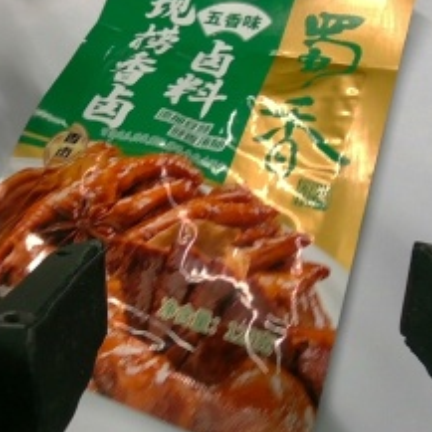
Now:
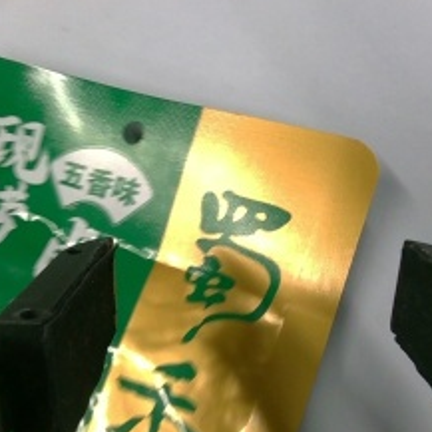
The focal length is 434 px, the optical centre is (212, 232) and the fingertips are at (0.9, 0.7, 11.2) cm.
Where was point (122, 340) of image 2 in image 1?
[260, 92]
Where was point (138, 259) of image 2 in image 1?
[264, 56]
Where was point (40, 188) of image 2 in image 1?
[189, 27]
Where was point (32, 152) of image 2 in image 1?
[183, 7]
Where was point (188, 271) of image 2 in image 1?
[299, 58]
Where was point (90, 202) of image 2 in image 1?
[227, 31]
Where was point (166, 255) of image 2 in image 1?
[283, 52]
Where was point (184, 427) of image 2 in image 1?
[309, 130]
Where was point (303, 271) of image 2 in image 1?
[377, 44]
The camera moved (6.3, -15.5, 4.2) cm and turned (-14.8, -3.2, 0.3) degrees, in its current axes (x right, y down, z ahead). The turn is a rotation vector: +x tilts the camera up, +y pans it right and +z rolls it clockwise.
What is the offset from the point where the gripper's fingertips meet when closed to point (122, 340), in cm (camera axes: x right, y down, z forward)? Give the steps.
Same point in image 1: (260, 92)
Lens distortion: small
Without the rotation = (260, 92) rotated by (14.8, 3.2, -0.3) degrees = (292, -49)
Disparity in y = -49 - 340 = -389 px
Pixels from centre = -49 - 232 = -281 px
Depth = (focal length * move down - pixels from centre * move ahead) / disparity = (434 * (-15.5) - (-281) * 4.2) / (-389) = (-6727 - (-1180.2)) / (-389) = -5546.8 / (-389) = 14.3 cm
Right of the camera = (x - centre x) * depth / focal length = (122 - 212) * 14.3 / 434 = -3.0 cm
Down from the camera = (y - centre y) * depth / focal length = (340 - 232) * 14.3 / 434 = 3.6 cm
Offset = (right, down, depth) - fingertips = (-3.0, 3.6, 14.3) - (0.9, 0.7, 11.2) = (-3.9, 2.9, 3.1) cm
Between the fingers? no
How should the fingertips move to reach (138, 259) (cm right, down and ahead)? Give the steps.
Same point in image 1: (264, 56)
Lens distortion: small
Without the rotation = (264, 56) rotated by (14.8, 3.2, -0.3) degrees = (298, -97)
Disparity in y = -97 - 259 = -356 px
Pixels from centre = -97 - 232 = -329 px
Depth = (focal length * move down - pixels from centre * move ahead) / disparity = (434 * (-15.5) - (-329) * 4.2) / (-356) = (-6727 - (-1381.8)) / (-356) = -5345.2 / (-356) = 15.0 cm
Right of the camera = (x - centre x) * depth / focal length = (138 - 212) * 15.0 / 434 = -2.6 cm
Down from the camera = (y - centre y) * depth / focal length = (259 - 232) * 15.0 / 434 = 0.9 cm
Offset = (right, down, depth) - fingertips = (-2.6, 0.9, 15.0) - (0.9, 0.7, 11.2) = (-3.5, 0.2, 3.8) cm
Between the fingers? no
